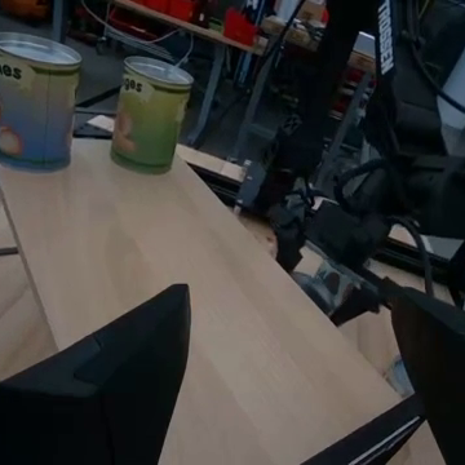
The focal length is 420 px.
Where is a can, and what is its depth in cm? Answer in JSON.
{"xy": [34, 63], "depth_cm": 31.6}
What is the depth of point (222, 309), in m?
0.299
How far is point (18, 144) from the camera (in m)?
0.349
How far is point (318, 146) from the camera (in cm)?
66.6
